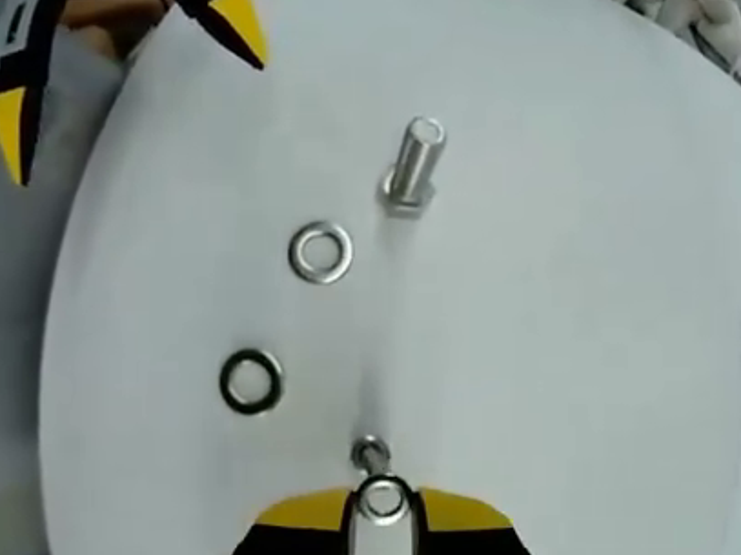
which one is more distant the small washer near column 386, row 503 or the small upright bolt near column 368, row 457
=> Farther: the small upright bolt
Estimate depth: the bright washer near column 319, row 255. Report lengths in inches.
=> Around 8.5 inches.
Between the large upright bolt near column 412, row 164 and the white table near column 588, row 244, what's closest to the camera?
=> The large upright bolt is closer to the camera.
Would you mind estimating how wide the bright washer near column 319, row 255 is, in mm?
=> Close to 36 millimetres.
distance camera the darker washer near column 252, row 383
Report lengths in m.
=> About 0.201 metres.
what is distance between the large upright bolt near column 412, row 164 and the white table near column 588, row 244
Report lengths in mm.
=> Just about 144 millimetres.
